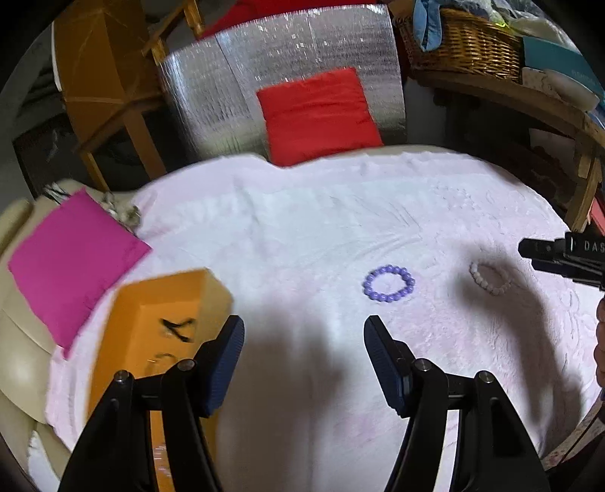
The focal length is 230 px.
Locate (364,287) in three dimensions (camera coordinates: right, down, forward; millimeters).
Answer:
(76, 34, 272)

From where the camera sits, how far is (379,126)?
34.34 inches

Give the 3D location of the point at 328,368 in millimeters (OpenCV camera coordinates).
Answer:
(26, 110, 215)

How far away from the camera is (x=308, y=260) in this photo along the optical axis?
33.1cm

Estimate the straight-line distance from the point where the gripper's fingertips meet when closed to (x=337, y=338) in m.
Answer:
0.123

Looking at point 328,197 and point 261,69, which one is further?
point 261,69

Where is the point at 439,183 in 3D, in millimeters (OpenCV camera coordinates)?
(289, -159, 405)

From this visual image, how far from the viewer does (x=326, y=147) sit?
715mm

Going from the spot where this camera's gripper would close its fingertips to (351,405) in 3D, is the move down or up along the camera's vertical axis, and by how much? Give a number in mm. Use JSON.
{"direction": "down", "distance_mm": 101}

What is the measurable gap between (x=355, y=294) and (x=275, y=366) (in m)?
0.125

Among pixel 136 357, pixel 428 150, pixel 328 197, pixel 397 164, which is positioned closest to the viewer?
pixel 136 357

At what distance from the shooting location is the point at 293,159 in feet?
2.391

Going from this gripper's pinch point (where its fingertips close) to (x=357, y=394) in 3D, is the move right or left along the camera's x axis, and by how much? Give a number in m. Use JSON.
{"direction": "right", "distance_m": 0.053}

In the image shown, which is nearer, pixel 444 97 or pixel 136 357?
pixel 136 357

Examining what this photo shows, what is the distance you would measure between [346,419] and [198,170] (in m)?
0.731

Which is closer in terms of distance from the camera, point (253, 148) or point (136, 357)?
point (136, 357)

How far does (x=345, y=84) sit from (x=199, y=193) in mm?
675

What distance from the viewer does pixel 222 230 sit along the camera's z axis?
46.6 cm

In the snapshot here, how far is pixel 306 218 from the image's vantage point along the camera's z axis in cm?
41.1

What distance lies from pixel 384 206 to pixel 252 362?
32.6cm

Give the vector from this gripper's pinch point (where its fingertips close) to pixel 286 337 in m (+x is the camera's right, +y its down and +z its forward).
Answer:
(-0.017, 0.053, 0.123)

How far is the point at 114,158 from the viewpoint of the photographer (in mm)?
704

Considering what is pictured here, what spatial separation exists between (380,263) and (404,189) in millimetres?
209

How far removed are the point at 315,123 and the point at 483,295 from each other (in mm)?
739

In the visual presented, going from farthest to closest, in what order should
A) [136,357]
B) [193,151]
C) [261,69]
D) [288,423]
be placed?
[193,151] → [261,69] → [136,357] → [288,423]

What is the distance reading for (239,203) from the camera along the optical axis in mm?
523

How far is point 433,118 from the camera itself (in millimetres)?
805
